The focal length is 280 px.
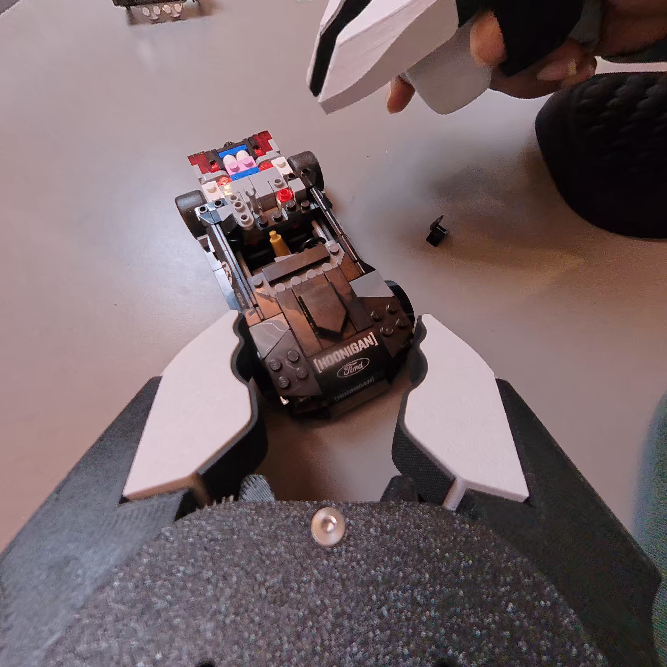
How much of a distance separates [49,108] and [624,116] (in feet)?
1.254

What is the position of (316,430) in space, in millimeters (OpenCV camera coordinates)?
(-8, 47, 136)

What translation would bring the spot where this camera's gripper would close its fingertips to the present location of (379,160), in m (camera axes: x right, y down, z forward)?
(0.032, -0.107, 0.046)

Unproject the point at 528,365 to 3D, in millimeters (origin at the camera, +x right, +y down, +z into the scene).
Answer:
(104, 17, 150)

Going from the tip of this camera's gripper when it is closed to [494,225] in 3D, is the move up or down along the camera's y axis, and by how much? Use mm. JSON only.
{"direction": "up", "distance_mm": 58}

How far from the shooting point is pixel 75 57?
207mm

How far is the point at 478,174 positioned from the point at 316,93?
123 millimetres

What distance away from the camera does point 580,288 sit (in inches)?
6.50

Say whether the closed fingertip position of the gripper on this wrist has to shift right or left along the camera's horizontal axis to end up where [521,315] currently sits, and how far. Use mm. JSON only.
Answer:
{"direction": "right", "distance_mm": 107}

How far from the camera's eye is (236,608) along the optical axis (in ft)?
0.131

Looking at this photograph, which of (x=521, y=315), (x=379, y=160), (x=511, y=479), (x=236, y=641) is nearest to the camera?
(x=236, y=641)

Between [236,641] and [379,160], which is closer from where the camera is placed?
[236,641]

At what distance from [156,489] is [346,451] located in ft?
0.296

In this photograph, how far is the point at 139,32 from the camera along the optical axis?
0.717 ft

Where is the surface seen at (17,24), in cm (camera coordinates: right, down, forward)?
(-24.4, -23.8, 21.6)

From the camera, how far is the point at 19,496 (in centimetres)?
12.2

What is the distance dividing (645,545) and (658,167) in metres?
0.209

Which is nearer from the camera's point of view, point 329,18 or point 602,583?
point 602,583

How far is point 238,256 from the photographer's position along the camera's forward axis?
0.140 meters

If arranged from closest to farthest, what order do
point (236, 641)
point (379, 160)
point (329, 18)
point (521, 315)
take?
point (236, 641), point (329, 18), point (521, 315), point (379, 160)

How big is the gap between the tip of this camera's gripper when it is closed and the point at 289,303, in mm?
28

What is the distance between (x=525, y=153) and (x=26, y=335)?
32.2cm

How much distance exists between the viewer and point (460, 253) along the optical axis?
0.169 meters

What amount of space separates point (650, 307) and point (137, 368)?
11.25 inches

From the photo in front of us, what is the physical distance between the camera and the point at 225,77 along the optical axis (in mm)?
207

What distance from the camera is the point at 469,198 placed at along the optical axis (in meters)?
0.182
